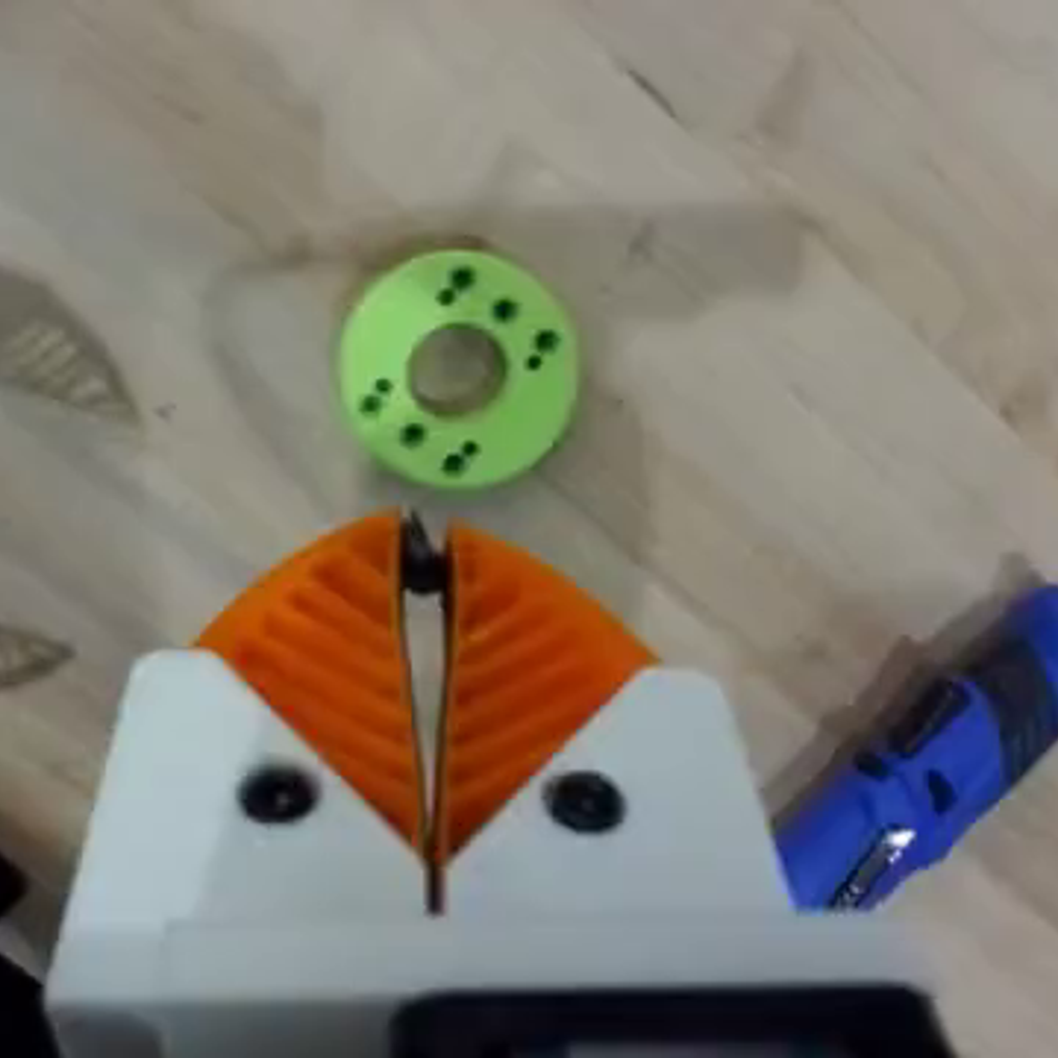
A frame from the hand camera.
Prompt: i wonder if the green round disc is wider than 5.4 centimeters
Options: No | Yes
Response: Yes

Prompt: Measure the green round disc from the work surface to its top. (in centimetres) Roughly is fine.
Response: 2 centimeters

